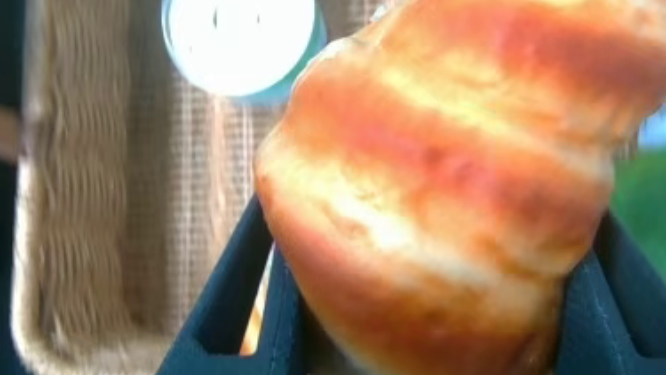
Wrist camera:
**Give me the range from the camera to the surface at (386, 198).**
82 millimeters.

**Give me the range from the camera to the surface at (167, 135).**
284 millimeters.

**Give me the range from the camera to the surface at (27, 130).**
225 millimeters.

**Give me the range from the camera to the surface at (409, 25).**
88 millimeters.

